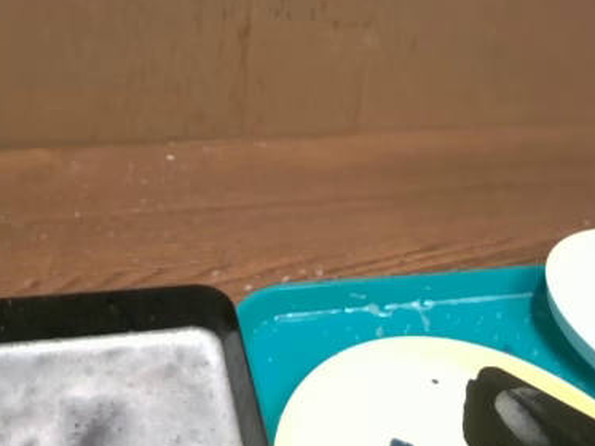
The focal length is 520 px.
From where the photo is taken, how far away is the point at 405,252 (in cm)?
44.7

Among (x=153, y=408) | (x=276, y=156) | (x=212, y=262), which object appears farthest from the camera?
(x=276, y=156)

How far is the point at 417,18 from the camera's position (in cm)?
62.4

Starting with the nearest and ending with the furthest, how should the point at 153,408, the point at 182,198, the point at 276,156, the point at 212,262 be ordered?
the point at 153,408 < the point at 212,262 < the point at 182,198 < the point at 276,156

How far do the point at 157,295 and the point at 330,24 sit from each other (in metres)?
0.414

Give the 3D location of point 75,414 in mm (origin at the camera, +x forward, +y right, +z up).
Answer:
(266, -119, -103)

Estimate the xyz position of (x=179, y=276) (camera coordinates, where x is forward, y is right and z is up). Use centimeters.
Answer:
(38.7, -9.0, -4.1)

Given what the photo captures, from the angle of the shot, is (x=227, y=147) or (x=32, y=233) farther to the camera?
(x=227, y=147)

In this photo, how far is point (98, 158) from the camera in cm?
54.2

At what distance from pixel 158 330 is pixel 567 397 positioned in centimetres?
23.0

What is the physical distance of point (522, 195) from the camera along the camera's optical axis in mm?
555

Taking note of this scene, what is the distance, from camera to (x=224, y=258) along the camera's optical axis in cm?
41.3

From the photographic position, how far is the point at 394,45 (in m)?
0.633

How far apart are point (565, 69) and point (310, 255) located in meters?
0.497

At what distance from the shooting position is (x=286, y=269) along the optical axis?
1.337 ft

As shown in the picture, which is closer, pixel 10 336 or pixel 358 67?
pixel 10 336

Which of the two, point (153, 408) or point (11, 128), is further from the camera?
point (11, 128)

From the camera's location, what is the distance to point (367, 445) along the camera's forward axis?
0.921 ft

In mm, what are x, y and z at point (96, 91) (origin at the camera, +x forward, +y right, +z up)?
(553, -226, 148)

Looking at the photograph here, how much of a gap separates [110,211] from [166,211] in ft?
0.167

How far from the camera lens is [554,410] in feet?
0.267

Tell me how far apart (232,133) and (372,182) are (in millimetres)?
186

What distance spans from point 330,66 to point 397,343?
1.301 feet
